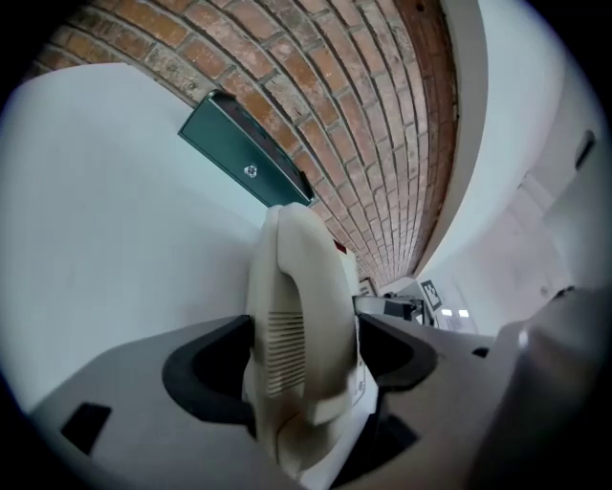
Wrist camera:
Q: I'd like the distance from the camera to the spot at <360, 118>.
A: That's 11.6 in.
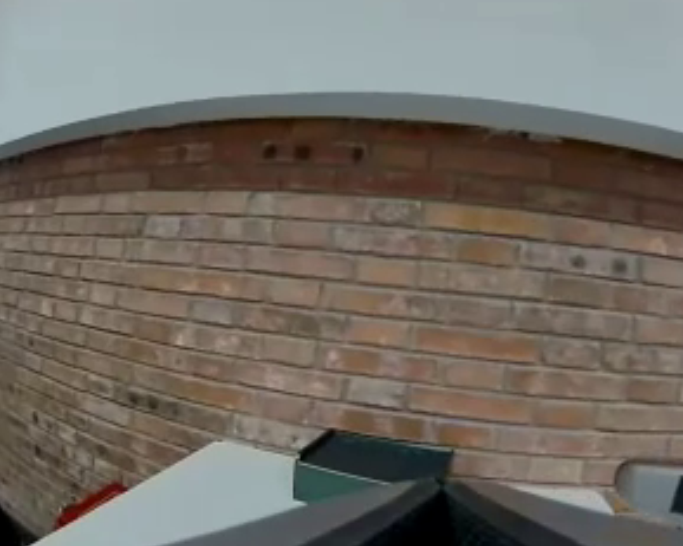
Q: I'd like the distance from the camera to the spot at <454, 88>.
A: That's 20.7 in.
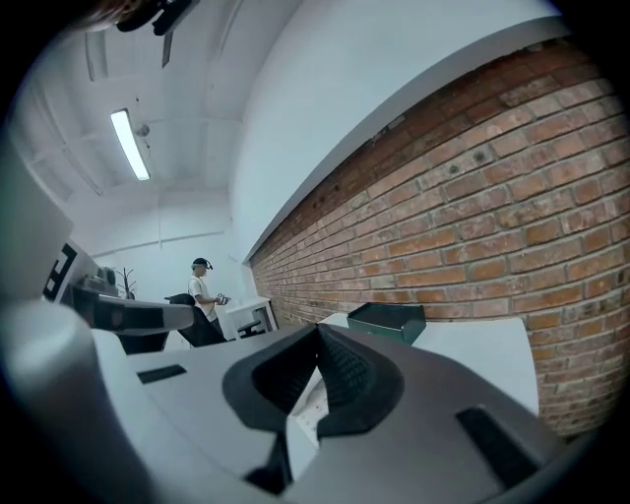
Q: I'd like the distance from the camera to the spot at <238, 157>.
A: That's 65.7 in.
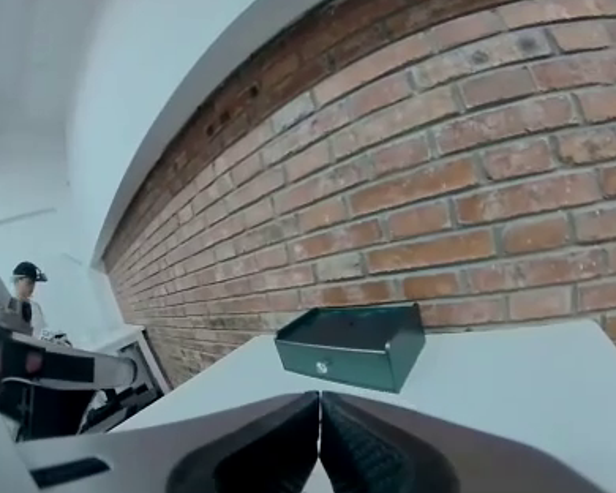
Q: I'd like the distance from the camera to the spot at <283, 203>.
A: That's 21.8 in.
